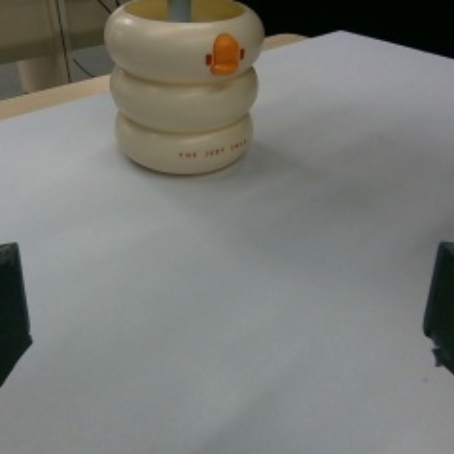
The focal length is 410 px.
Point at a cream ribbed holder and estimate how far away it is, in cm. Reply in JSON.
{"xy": [182, 80], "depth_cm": 24.6}
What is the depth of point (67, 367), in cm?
17.6
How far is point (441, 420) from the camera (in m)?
0.162
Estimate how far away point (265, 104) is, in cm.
39.3
